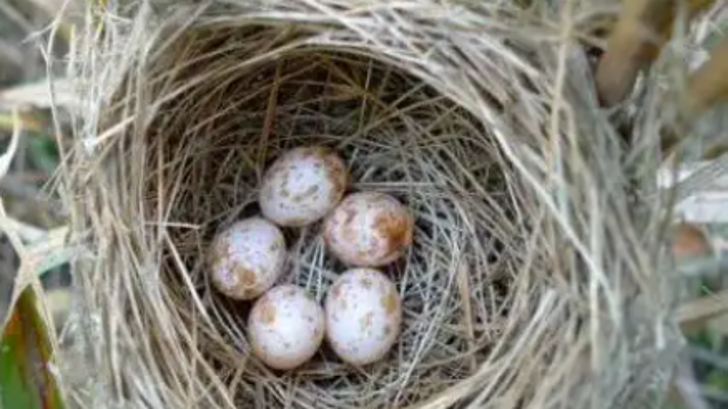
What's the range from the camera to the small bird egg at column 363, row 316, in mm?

295

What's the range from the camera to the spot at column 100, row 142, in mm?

262

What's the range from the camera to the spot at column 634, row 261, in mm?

238

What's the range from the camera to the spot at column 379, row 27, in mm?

258

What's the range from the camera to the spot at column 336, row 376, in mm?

306

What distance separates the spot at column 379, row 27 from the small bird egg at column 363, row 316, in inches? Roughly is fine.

2

